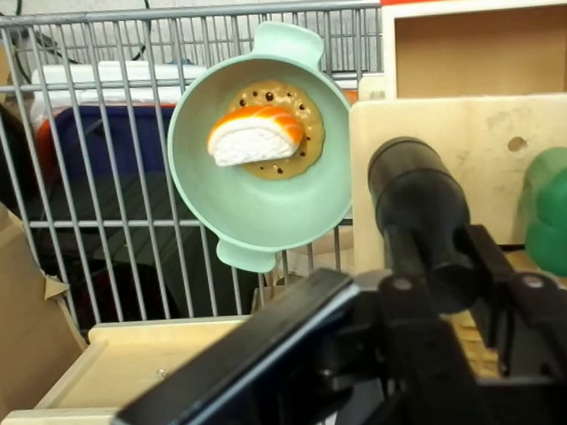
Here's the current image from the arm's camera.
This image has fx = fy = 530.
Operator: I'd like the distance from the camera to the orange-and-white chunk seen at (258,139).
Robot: Approx. 31.4 cm.
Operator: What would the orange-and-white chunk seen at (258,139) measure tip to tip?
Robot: Approx. 5.9 cm.
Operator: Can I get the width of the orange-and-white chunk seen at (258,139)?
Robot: Approx. 3.3 cm.
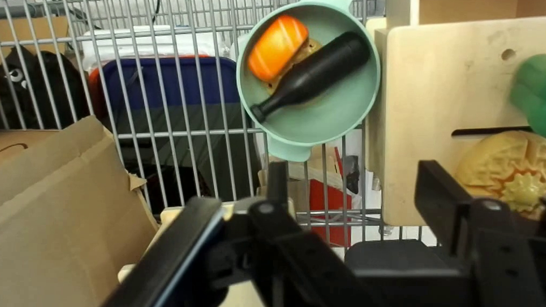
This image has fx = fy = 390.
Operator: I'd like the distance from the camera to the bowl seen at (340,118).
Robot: Approx. 35.6 cm.
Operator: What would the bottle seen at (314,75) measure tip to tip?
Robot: Approx. 11.1 cm.
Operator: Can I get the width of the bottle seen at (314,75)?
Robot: Approx. 3.2 cm.
